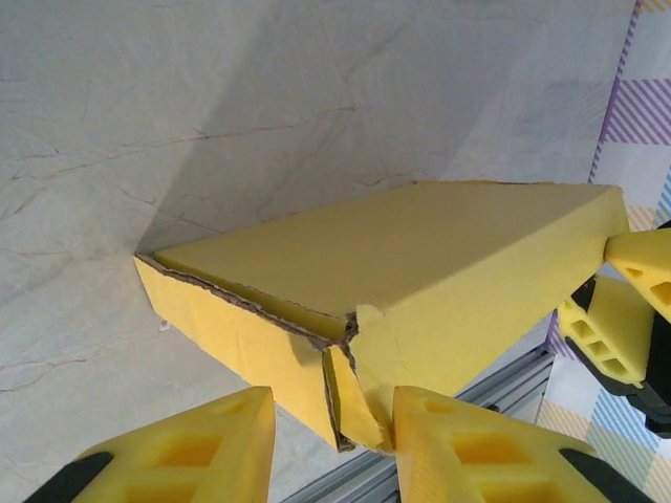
* **camera-to-box at <420, 252> distance:** 5.3 inches
* **farther from camera (the surface at <587, 18> vs the surface at <326, 141>):** the surface at <587, 18>
* **Euclidean the box at <420, 252>–the surface at <587, 18>:** 18.2 inches
* **range to the surface at <197, 75>:** 7.2 inches
* **the surface at <493, 123> to the surface at <71, 26> dist:** 12.7 inches
* **distance camera to the surface at <493, 123>:** 14.2 inches
* **the surface at <71, 26> observed depth:** 5.8 inches
